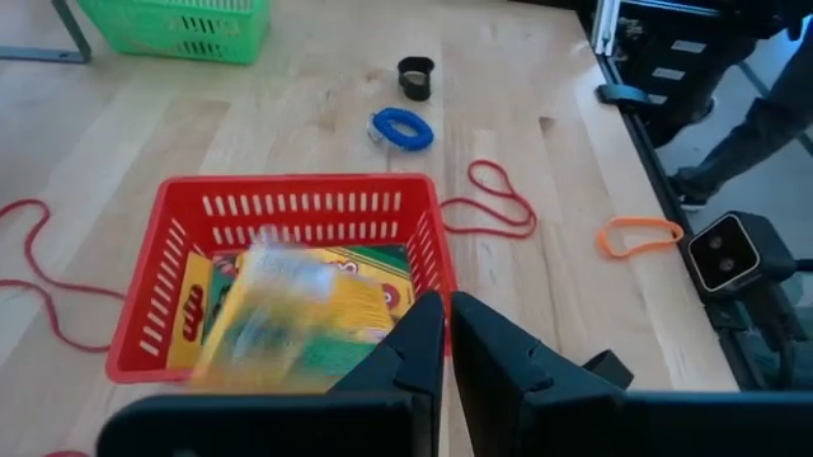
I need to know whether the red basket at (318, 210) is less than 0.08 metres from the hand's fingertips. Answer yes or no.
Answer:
no
